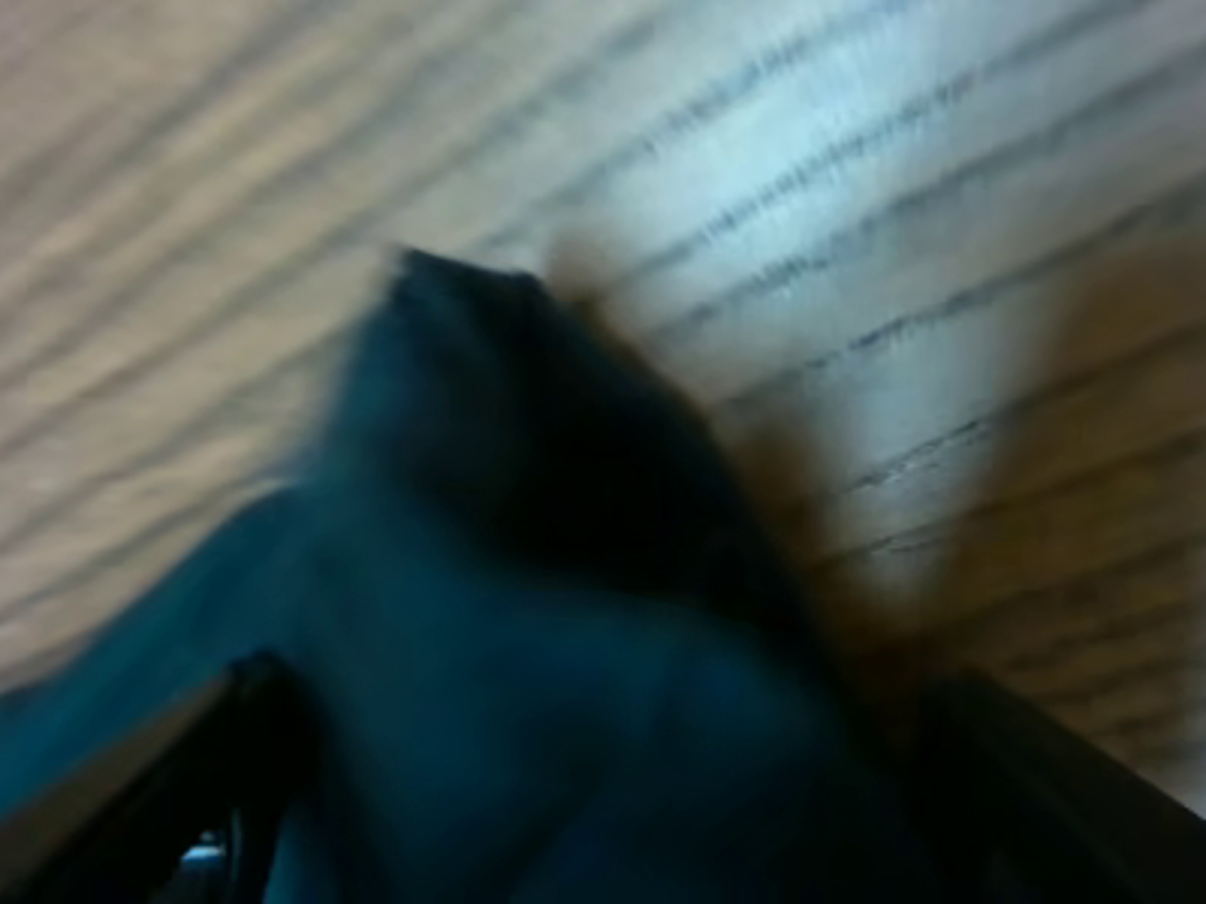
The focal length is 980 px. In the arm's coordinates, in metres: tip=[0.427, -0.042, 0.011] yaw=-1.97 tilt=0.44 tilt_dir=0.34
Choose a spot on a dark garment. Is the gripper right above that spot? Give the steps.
Dark garment: at (589, 748)
Where the gripper would land: (595, 716)
Offset right in the image: about -0.001 m
Offset up in the image: about -0.004 m
Image right, in the arm's axes = (cos(yaw), sin(yaw)) = (cos(-1.97), sin(-1.97)) = (-0.389, -0.921)
Image up, in the arm's axes = (-sin(yaw), cos(yaw)) = (0.921, -0.389)
Move = offset right * image right + offset up * image up = -0.001 * (-0.389, -0.921) + (-0.004) * (0.921, -0.389) = (-0.003, 0.002) m
New position = tip + move = (0.427, -0.042) + (-0.003, 0.002) = (0.424, -0.040) m
Length of the move = sqrt((-0.003)^2 + 0.002^2) = 0.004 m
Lined up (within 0.02 m)? 0.004 < 0.02, so yes
